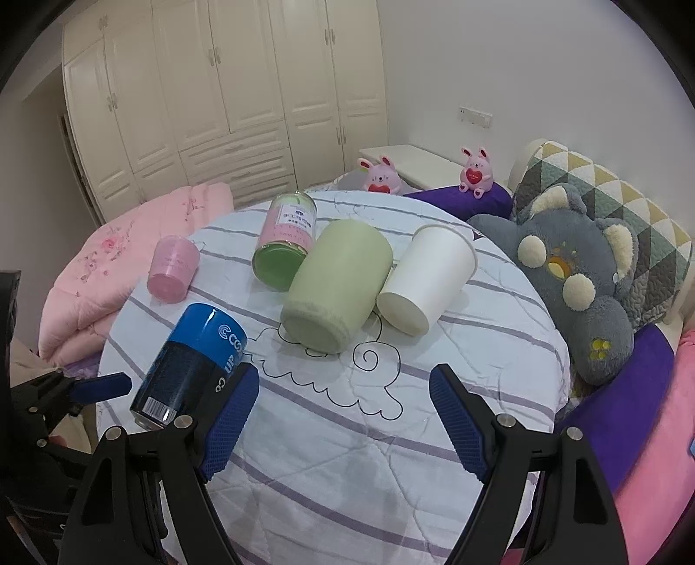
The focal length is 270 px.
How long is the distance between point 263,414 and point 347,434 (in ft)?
0.221

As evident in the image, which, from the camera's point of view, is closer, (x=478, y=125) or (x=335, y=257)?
(x=335, y=257)

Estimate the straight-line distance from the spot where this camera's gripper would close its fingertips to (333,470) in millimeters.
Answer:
84

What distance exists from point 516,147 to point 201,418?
52.30 inches

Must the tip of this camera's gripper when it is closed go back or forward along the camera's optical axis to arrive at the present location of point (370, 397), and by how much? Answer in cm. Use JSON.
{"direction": "forward", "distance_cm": 6.5}

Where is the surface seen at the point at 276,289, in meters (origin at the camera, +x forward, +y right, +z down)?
(0.293, -0.074, -0.010)

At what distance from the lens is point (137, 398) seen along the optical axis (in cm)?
13.7

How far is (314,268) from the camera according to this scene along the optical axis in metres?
0.216

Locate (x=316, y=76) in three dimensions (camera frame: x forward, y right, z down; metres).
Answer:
(1.394, -0.181, -1.550)

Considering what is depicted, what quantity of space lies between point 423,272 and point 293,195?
8.38 inches

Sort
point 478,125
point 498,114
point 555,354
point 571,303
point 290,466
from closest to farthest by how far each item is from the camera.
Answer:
1. point 290,466
2. point 555,354
3. point 571,303
4. point 498,114
5. point 478,125

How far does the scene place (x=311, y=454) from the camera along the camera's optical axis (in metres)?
0.164

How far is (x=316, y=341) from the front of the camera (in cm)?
21.4

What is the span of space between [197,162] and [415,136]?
1524mm

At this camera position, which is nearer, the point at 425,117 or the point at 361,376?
the point at 361,376

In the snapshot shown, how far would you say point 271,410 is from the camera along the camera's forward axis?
19.2 cm

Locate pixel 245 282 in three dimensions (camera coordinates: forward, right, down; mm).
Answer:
(309, -117, -19)

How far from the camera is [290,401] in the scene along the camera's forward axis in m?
0.197

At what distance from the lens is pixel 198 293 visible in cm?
30.4

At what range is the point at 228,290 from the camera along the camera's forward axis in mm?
301

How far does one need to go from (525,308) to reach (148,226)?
1279 millimetres

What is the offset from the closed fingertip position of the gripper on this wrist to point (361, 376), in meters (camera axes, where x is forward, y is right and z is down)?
(0.080, 0.014, 0.026)

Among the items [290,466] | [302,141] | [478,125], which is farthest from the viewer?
[302,141]

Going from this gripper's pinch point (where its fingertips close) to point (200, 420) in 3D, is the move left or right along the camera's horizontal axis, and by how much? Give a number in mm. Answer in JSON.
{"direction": "left", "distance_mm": 47}

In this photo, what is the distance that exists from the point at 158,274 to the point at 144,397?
0.178 m

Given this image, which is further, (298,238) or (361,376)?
(298,238)

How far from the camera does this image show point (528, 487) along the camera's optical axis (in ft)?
0.409
